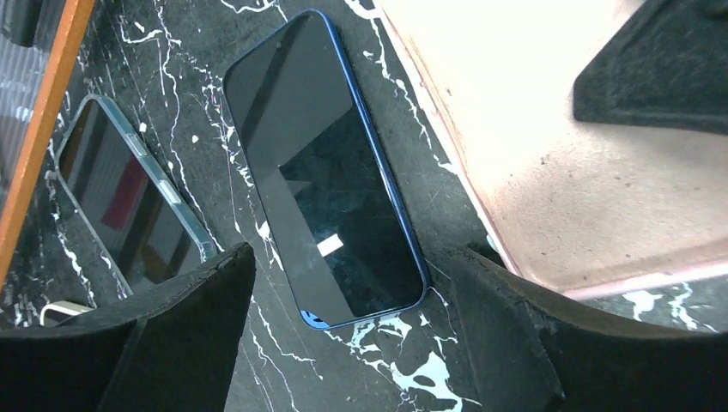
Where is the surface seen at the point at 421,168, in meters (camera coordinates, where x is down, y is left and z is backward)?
(-0.018, -0.029, -0.165)

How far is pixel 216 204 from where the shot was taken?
21.8 centimetres

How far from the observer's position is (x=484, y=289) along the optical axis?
0.110m

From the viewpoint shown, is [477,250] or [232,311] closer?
[232,311]

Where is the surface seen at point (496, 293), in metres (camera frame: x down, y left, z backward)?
(0.023, -0.038, -0.101)

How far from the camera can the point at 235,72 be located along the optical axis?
200 millimetres

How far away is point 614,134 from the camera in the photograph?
128 mm

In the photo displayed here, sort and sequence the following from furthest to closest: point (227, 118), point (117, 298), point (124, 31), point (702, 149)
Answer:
point (117, 298) > point (124, 31) > point (227, 118) > point (702, 149)

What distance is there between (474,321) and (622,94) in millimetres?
77

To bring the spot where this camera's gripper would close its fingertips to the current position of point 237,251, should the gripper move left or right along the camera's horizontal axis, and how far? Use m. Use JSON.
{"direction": "left", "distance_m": 0.040}

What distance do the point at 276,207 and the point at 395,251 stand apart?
0.227ft

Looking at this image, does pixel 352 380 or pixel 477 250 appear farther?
pixel 352 380

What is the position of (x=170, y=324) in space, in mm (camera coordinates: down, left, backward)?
(26, 42, -84)

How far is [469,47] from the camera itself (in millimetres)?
149

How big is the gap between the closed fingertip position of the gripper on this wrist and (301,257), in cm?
4.9

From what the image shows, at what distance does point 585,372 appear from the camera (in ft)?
0.204

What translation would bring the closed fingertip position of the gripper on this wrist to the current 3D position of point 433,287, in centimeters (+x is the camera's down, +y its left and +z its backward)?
(1.7, -3.6, -1.7)

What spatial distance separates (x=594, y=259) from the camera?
0.446 ft

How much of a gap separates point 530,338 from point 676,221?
85 mm

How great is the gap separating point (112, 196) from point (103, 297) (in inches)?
3.27

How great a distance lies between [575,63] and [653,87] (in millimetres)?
50

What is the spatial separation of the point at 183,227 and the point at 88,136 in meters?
0.105

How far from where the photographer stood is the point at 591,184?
13.4 cm

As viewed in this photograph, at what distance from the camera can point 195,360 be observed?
0.097 m

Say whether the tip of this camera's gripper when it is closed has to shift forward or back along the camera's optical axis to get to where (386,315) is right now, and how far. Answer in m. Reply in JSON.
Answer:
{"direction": "forward", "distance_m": 0.023}

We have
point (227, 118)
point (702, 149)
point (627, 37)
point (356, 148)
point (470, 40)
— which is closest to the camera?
point (627, 37)

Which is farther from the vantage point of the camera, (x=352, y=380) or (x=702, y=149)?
(x=352, y=380)
